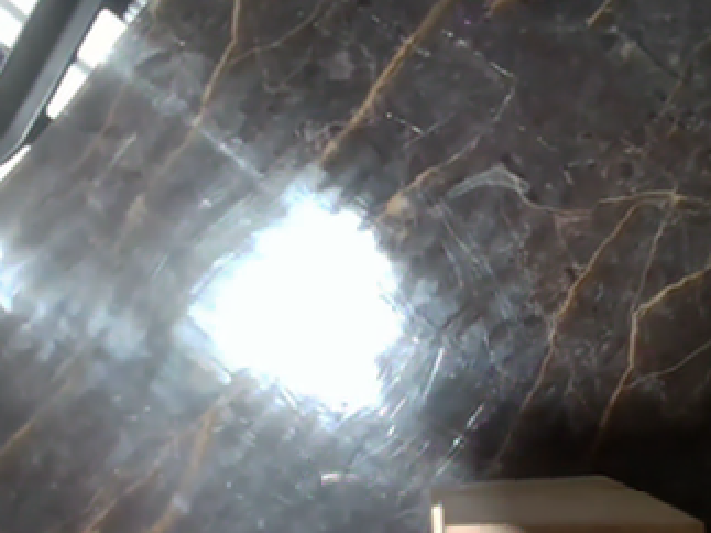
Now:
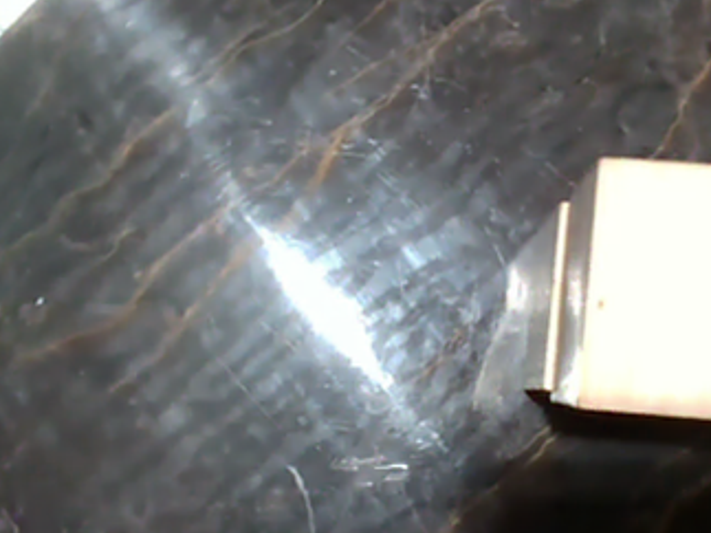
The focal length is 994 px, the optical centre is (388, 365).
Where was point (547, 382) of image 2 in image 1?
out of view
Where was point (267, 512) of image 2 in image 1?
out of view
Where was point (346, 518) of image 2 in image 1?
out of view
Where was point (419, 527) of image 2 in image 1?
out of view
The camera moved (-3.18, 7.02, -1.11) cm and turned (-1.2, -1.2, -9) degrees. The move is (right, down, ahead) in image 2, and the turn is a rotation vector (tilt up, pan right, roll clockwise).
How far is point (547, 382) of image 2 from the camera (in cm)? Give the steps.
In image 1: out of view, so can't triangulate
Depth: about 24.6 cm
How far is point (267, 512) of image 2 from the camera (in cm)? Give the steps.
In image 1: out of view, so can't triangulate
Depth: about 29.5 cm
